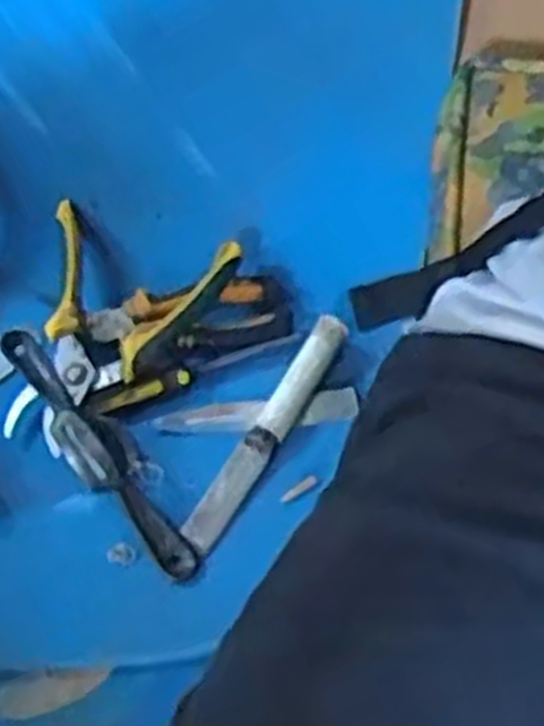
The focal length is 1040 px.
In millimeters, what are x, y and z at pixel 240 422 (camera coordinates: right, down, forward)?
(-21, 41, 697)

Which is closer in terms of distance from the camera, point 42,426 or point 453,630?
point 453,630

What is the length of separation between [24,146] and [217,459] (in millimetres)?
250

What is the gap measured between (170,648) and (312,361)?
0.212 meters

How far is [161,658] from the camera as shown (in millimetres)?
611

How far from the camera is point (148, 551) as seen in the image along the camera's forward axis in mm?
642

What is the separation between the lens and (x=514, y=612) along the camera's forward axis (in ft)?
1.108

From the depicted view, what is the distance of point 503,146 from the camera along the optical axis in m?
0.571

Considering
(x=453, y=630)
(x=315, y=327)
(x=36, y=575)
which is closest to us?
(x=453, y=630)

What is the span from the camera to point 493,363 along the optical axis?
1.299 feet

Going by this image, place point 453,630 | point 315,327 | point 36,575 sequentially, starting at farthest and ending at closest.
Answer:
point 315,327 > point 36,575 > point 453,630

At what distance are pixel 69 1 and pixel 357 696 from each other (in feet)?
1.544

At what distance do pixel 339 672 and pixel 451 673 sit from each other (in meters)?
0.038

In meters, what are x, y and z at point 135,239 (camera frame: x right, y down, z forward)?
(-0.101, -0.090, 0.770)

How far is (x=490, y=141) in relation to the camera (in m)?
0.578

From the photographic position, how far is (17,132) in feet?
2.308

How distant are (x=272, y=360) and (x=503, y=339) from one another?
13.22 inches

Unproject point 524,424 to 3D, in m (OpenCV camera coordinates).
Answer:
(0.090, 0.023, 0.373)

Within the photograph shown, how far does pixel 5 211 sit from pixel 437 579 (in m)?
0.491

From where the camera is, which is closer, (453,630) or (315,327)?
(453,630)

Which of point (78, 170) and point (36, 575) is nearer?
point (36, 575)

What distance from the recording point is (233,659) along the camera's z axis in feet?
1.255

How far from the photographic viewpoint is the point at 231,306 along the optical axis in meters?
0.741
